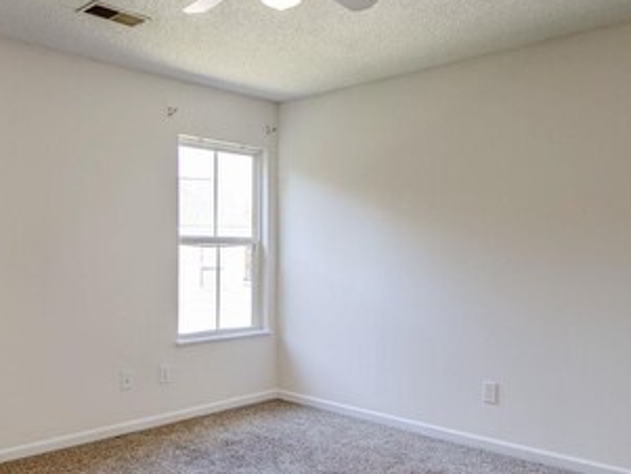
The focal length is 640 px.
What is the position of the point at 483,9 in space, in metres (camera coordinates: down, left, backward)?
(-1.14, -0.83, -3.30)

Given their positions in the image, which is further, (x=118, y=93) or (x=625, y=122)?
(x=118, y=93)

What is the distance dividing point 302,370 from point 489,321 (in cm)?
163

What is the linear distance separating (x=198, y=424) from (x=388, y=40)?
2812 millimetres

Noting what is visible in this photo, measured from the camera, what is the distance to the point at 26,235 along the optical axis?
12.2 feet

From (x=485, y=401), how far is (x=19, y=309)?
114 inches

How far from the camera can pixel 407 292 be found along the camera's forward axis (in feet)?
14.5

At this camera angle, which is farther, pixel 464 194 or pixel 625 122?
pixel 464 194

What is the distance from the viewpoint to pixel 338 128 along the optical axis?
486 centimetres

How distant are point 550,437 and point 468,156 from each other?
1.76 metres

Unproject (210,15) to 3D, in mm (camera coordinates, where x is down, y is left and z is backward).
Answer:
(-1151, 554, -3330)

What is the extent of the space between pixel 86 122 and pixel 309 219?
1832 mm

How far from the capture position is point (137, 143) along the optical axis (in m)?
4.30

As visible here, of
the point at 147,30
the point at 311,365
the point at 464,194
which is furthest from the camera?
the point at 311,365

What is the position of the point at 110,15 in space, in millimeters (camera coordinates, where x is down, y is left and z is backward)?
(-1151, 1078, -3297)

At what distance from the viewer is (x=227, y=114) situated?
489 centimetres

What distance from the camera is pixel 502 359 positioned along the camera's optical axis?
3.96 m

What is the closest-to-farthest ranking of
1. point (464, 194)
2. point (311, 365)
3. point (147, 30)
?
point (147, 30) → point (464, 194) → point (311, 365)

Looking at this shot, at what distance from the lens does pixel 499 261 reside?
4000 mm

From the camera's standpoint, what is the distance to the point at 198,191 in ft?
15.7

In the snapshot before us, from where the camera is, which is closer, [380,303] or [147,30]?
[147,30]

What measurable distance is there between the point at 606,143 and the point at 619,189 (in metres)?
0.26

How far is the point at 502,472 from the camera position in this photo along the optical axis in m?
3.57
